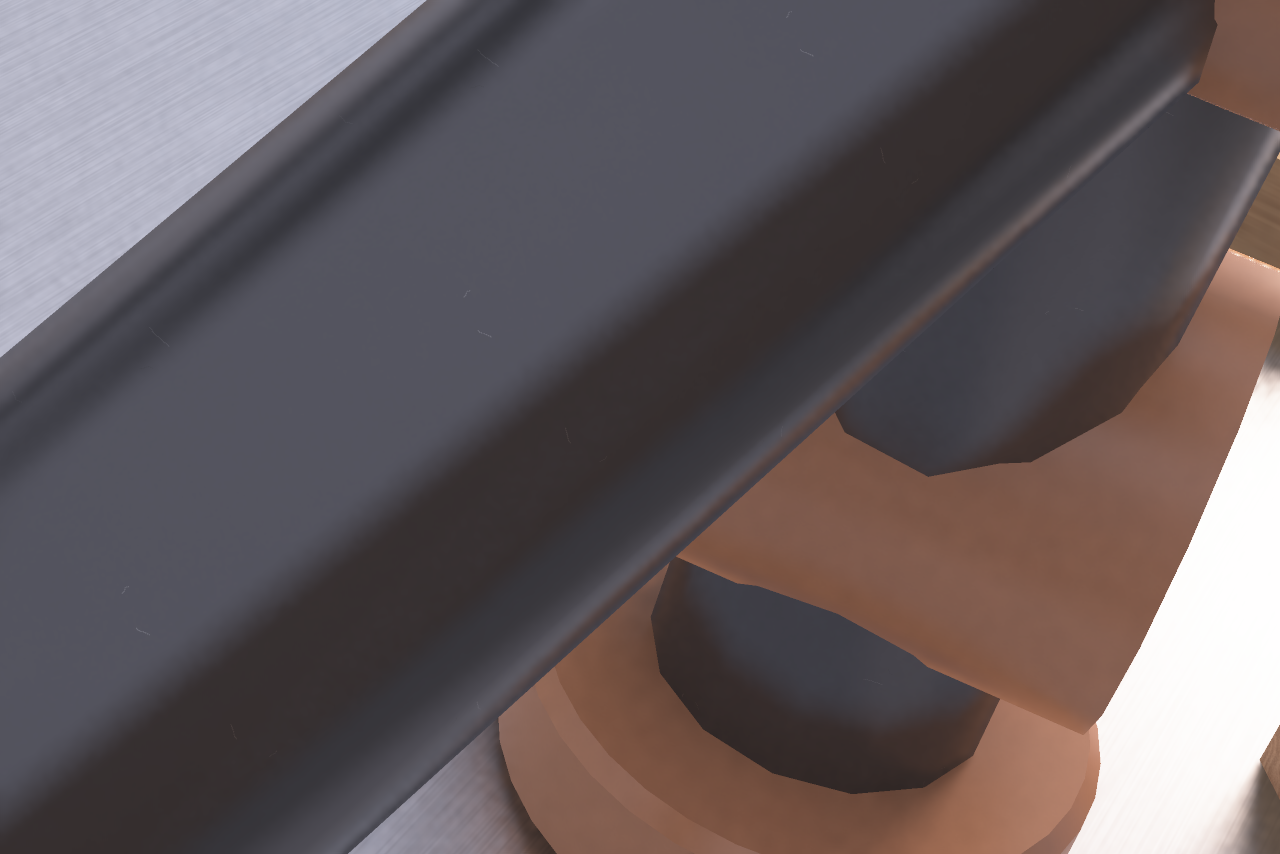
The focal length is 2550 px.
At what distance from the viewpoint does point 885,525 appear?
48.9 centimetres

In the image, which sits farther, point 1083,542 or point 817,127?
point 1083,542

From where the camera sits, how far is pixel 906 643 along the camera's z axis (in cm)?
51.7

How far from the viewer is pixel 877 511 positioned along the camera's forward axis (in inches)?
19.24

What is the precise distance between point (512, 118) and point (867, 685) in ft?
0.792

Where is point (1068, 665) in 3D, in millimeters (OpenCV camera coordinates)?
(83, 46, 495)

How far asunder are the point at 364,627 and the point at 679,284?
0.057m

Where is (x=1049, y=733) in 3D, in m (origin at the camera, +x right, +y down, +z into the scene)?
(0.093, 0.070, 0.580)

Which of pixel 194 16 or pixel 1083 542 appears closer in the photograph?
pixel 1083 542

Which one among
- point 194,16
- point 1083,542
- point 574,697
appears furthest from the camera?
point 194,16

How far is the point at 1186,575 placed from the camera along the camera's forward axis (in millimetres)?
699

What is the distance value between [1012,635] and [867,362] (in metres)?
0.164

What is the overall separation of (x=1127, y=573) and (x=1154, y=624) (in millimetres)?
206

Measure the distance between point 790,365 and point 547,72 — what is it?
0.049 metres

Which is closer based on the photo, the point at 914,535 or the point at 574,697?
the point at 914,535

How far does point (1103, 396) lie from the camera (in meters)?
0.467

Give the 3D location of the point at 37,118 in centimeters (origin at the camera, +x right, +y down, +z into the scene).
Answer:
(-17.2, -8.8, 73.0)

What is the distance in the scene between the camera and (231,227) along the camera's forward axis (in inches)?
12.55

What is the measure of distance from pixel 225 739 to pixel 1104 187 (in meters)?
0.176

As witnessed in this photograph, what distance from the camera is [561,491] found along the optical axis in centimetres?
31.5

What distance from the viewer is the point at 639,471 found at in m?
0.321

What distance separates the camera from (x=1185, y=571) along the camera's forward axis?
70.0 centimetres

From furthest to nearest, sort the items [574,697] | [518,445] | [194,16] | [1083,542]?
[194,16] → [574,697] → [1083,542] → [518,445]
